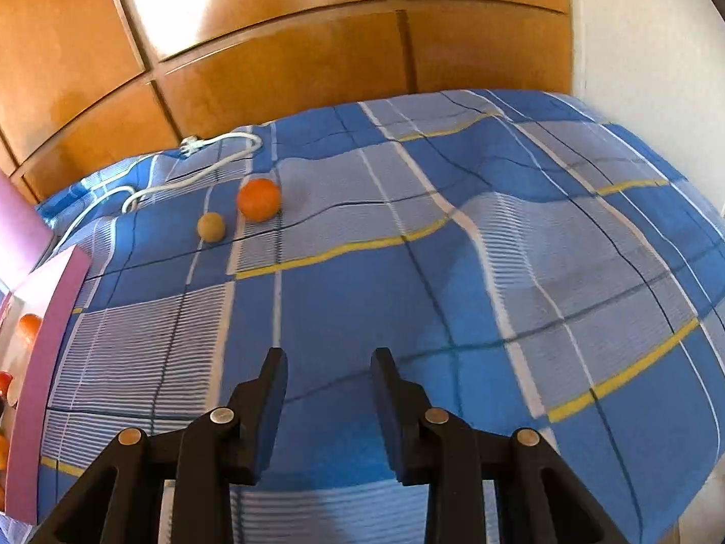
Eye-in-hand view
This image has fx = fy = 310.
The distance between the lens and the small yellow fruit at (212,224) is 25.8cm.
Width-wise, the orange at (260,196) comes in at 3.8cm.
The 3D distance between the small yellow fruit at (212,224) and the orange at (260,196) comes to 4.9cm.
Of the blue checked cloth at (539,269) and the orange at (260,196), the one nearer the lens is the blue checked cloth.
